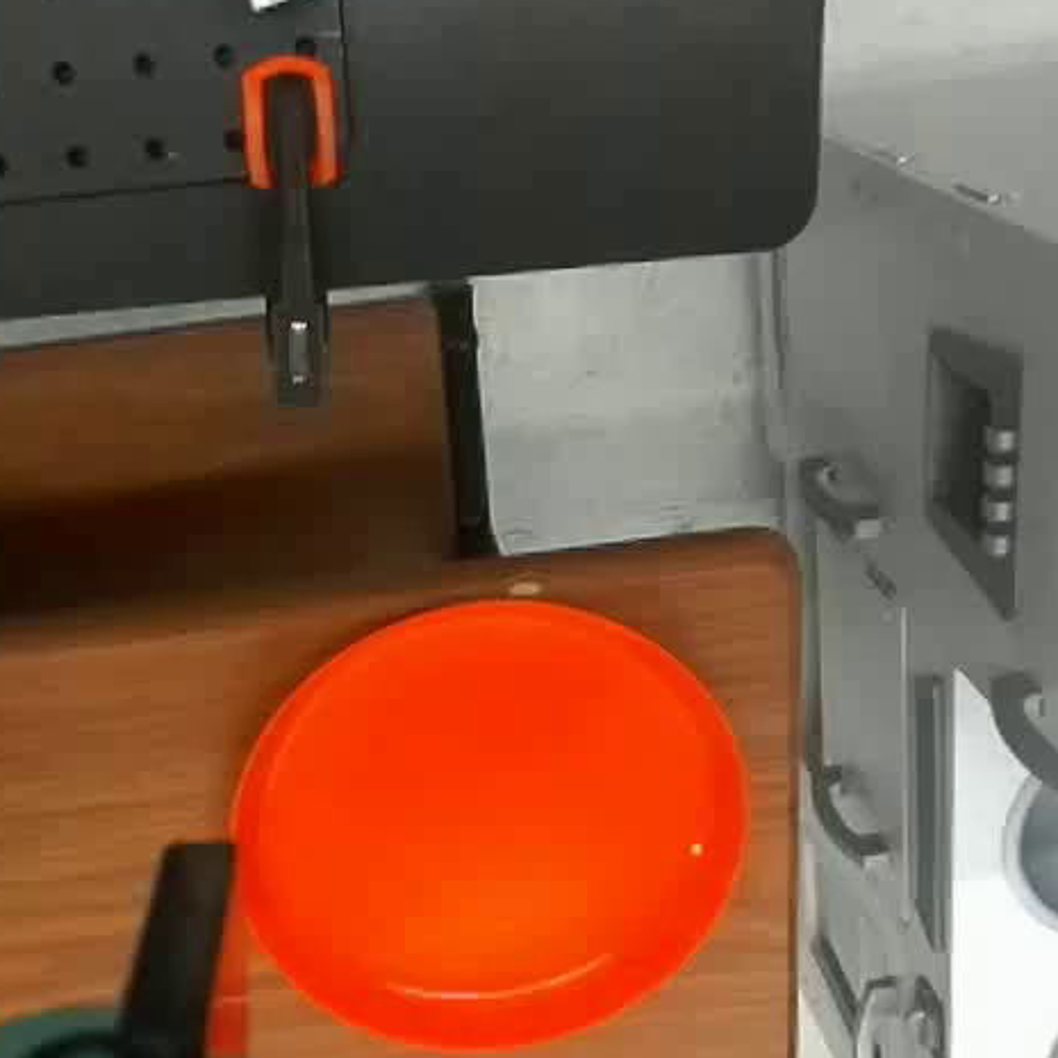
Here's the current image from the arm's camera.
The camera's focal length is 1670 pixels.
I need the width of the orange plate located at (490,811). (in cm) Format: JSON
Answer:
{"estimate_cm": 18.3}
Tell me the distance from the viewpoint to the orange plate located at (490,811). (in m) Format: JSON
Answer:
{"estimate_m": 0.608}
